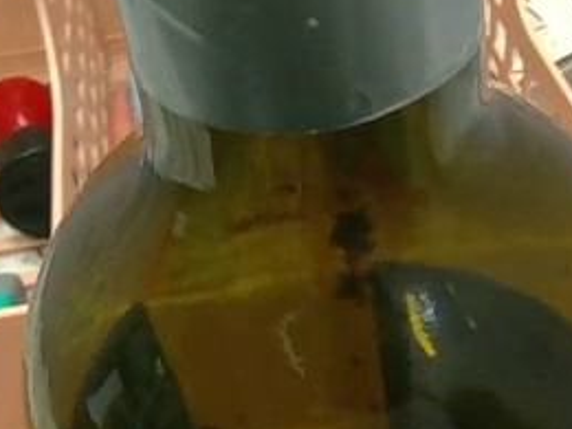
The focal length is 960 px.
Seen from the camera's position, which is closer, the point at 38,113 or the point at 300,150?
the point at 300,150

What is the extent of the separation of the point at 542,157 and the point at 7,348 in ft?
0.642

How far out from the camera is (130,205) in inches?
3.68

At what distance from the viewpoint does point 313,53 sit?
0.074 meters

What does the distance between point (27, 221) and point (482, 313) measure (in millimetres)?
330

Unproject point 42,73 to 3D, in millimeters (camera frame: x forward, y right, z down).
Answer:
(490, -115, -66)

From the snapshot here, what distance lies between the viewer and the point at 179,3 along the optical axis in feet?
0.242

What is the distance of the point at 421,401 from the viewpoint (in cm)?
8.4

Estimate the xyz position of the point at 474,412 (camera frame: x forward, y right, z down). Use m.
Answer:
(0.085, 0.017, 0.018)

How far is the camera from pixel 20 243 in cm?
40.8

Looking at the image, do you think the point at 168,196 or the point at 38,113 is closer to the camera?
the point at 168,196

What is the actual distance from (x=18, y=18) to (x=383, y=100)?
0.433 meters

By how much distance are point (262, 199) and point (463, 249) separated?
0.060 ft

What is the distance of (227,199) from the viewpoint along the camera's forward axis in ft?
0.276

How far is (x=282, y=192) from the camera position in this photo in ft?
0.270

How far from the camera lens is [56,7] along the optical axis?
14.08 inches

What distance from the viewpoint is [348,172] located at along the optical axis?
0.081 m

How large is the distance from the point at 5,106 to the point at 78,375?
1.144 feet

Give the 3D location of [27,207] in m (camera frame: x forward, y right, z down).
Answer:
(0.392, -0.099, -0.001)
